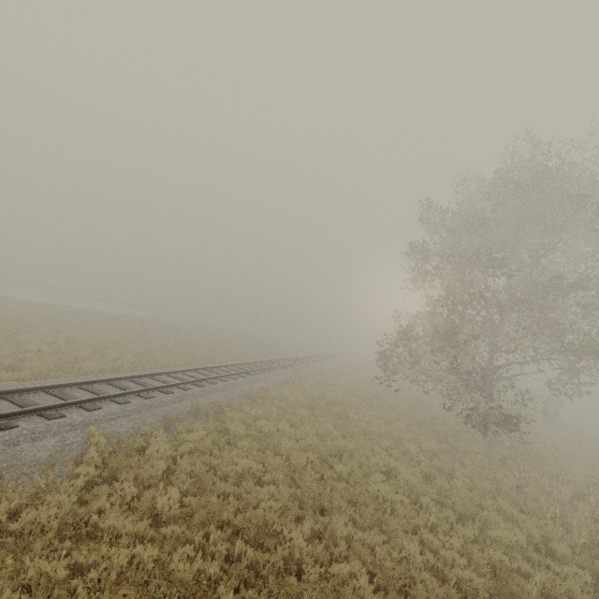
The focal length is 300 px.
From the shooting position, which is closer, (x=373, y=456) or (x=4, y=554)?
(x=4, y=554)

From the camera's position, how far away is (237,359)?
84.2ft

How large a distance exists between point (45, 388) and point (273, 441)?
7583 millimetres

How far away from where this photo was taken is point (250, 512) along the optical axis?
6500mm

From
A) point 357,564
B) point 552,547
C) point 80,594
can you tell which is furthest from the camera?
point 552,547

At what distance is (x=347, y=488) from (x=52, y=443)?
7728 millimetres

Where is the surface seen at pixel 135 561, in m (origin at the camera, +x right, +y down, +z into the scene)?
(-2.53, 4.03, 4.61)

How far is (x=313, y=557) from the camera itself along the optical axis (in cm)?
580

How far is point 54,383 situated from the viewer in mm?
10539

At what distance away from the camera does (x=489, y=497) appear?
1030cm

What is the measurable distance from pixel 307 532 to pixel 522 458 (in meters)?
14.6

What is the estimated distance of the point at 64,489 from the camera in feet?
19.6

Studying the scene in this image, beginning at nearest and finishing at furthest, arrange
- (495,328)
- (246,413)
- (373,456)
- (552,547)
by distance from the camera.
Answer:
(552,547), (373,456), (246,413), (495,328)

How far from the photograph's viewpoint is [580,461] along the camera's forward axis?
17469 millimetres

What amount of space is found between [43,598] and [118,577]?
0.88 m

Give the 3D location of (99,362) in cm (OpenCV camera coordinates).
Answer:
(-986, 312, 1477)

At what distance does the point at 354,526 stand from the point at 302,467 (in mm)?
2480

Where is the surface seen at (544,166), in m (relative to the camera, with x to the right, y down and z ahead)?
(11.38, -6.20, 13.92)

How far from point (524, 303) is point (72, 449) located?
1983cm

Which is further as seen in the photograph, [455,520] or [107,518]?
[455,520]

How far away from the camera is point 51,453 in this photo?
673cm

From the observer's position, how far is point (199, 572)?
5.00m

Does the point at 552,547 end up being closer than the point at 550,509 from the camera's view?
Yes
